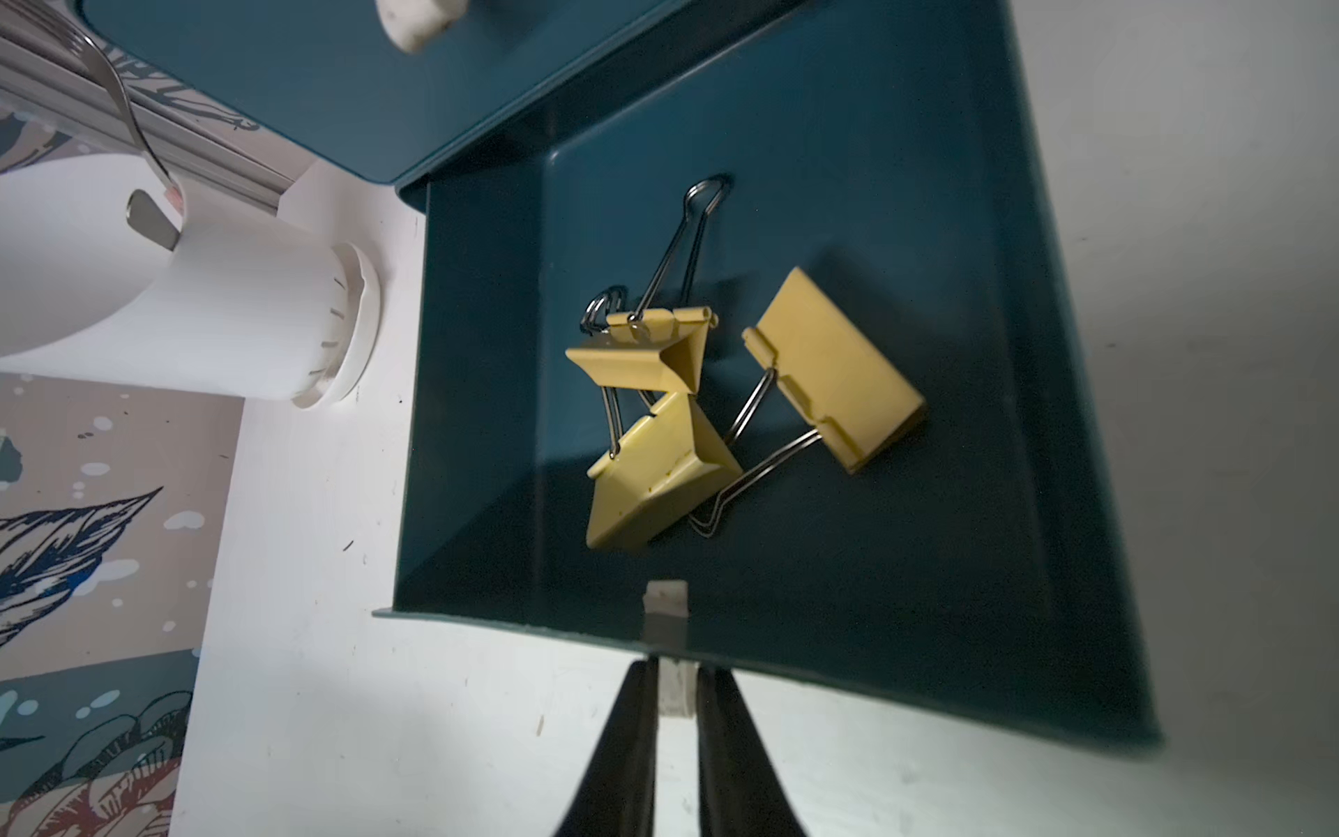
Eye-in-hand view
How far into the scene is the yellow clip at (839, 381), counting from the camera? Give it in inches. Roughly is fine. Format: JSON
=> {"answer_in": 5}
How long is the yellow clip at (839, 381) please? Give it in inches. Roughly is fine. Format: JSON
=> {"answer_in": 2}
